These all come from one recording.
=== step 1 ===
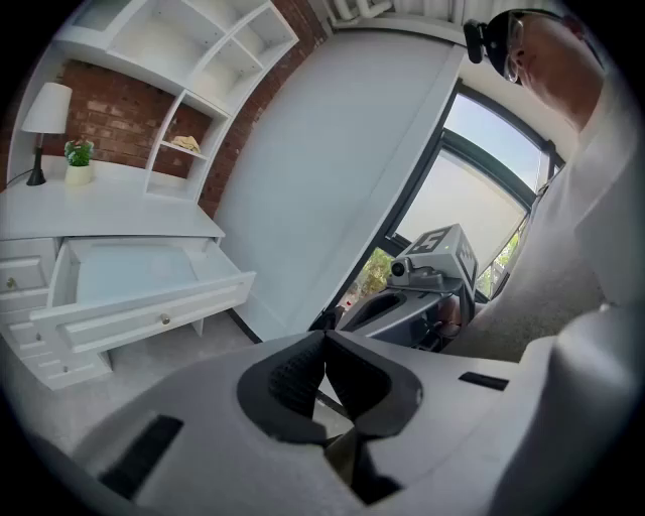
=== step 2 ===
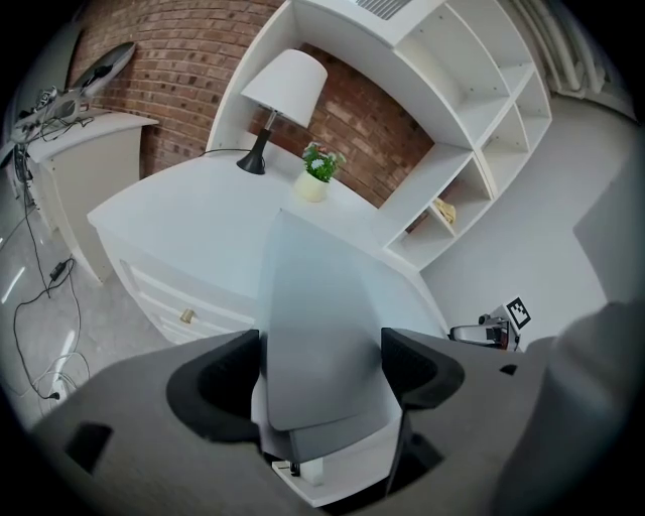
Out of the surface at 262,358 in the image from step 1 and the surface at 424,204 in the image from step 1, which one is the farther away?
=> I think the surface at 424,204 in the image from step 1.
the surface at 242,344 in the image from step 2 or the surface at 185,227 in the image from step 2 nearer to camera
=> Going with the surface at 242,344 in the image from step 2.
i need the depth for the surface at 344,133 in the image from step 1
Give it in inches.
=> It's about 26.3 inches away.
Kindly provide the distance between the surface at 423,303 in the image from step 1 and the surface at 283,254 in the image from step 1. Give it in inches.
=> 31.9 inches
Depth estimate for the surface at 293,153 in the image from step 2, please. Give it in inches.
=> Estimated at 23.8 inches.
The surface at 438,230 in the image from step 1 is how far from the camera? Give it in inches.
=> Around 6.8 inches.
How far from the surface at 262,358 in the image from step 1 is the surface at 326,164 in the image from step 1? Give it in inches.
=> The distance is about 33.3 inches.
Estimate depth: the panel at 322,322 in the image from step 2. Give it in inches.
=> Depth: 4.3 inches.
